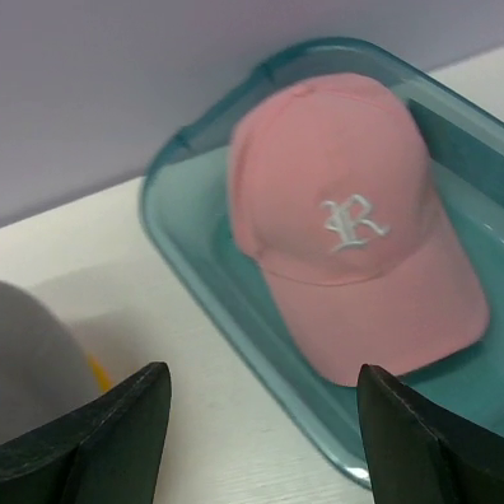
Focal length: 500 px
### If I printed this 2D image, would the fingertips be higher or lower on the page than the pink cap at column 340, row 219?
Lower

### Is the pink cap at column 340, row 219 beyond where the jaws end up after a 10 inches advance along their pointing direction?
No

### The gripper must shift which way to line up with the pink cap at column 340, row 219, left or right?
right

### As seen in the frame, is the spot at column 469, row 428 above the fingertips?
No

